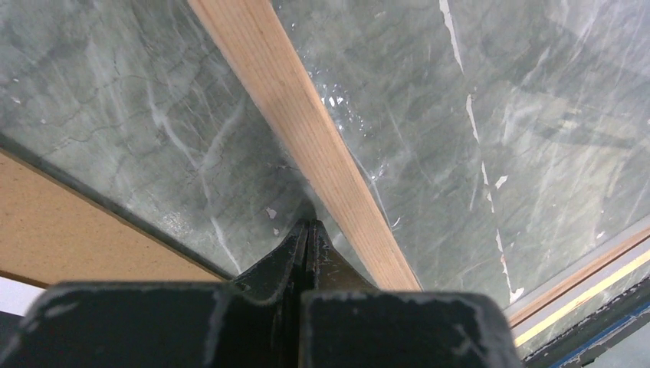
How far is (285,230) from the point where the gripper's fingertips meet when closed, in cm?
1.2

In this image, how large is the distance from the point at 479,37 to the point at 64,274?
0.607 ft

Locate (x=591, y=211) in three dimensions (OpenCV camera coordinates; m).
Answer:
(0.190, 0.018, 0.233)

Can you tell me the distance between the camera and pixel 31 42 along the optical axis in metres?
0.089

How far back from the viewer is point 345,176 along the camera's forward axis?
14.3 cm

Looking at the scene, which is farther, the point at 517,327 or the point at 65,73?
the point at 517,327

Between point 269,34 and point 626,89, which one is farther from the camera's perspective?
point 626,89

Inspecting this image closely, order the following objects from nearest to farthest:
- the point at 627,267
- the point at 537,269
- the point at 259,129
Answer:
the point at 259,129, the point at 537,269, the point at 627,267

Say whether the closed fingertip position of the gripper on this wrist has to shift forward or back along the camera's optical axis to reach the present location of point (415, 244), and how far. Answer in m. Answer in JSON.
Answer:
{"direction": "forward", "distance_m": 0.036}

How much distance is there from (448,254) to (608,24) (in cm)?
13.9

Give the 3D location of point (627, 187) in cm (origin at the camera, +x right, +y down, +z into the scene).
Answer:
(21.6, 0.1, 23.3)

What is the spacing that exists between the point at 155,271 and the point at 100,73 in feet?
0.255

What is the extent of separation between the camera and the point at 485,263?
0.220 meters

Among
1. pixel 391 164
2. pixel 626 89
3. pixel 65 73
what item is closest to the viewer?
pixel 65 73

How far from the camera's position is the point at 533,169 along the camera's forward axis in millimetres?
188

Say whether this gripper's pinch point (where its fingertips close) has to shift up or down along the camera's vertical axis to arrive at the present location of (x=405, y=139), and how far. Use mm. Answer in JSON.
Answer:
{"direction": "up", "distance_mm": 38}

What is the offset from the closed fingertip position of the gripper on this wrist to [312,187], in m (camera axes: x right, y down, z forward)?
(0.001, -0.017, -0.009)

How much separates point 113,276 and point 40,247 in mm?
26

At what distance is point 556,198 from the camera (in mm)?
210

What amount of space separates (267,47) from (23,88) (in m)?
0.071

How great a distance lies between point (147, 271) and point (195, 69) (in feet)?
0.271

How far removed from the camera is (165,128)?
11.1 cm

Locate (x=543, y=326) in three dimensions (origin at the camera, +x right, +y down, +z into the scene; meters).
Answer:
(0.178, 0.113, 0.265)

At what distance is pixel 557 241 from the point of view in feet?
0.779

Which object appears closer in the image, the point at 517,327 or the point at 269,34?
the point at 269,34

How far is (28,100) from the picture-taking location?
95 mm

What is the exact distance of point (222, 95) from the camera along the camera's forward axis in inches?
4.42
